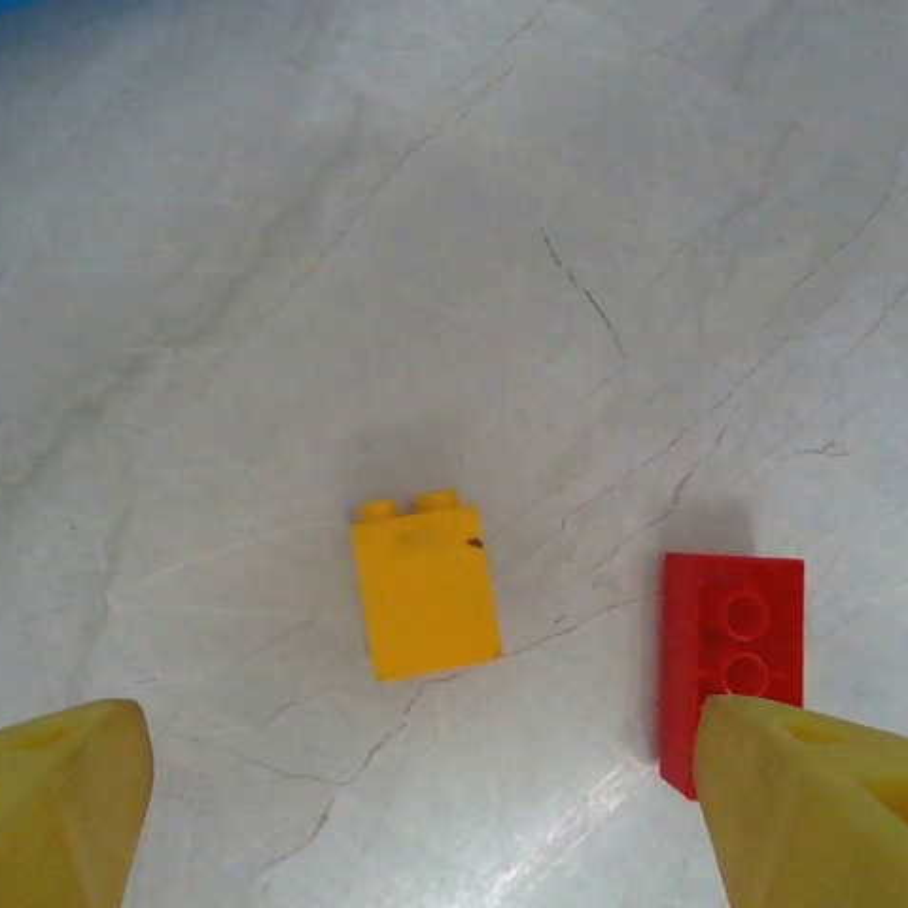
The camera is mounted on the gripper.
The gap between the jaw tips and the red plate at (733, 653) is about 5.4 inches.
